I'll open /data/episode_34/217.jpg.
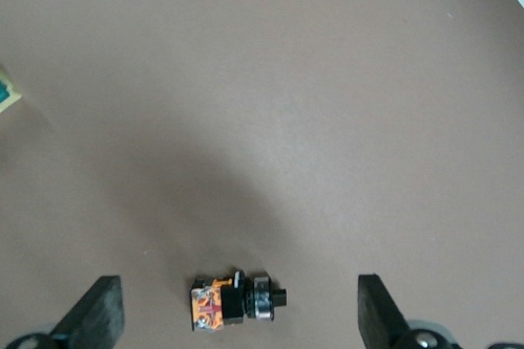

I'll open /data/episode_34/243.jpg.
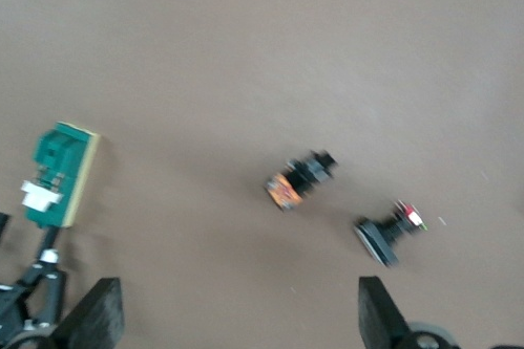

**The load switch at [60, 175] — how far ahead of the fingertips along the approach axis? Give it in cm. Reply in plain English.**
Around 29.3 centimeters to go.

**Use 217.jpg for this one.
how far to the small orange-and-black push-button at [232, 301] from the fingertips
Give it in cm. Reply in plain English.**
approx 17.1 centimeters

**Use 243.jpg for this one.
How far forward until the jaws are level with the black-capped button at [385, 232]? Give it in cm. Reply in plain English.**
25.7 centimeters.

